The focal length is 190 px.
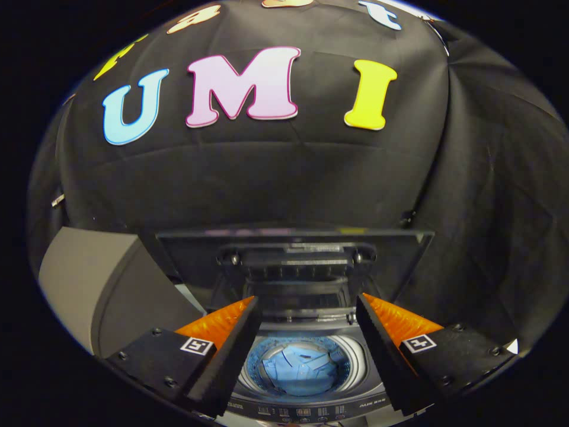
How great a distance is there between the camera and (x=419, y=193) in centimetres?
69.3

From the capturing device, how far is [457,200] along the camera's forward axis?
50.4 centimetres

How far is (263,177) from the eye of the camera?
2.096 ft

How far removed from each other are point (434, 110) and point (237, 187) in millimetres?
814

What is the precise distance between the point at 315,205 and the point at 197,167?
1.488ft

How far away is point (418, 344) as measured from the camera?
0.051 metres

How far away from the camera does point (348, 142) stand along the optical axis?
0.571 meters

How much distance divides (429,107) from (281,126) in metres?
0.558

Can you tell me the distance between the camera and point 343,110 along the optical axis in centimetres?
50.5

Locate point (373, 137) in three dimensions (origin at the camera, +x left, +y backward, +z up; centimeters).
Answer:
(-28.9, -55.8, 30.0)

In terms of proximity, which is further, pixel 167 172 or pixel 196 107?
pixel 167 172

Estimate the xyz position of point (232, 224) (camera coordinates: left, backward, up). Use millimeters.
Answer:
(205, -745, -47)

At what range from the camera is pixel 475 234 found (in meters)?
0.436

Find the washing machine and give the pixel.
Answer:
(306, 403)

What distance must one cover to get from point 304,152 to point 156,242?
79.0 cm

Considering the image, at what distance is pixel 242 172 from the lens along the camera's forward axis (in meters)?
0.623

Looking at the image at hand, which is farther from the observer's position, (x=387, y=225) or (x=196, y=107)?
(x=387, y=225)
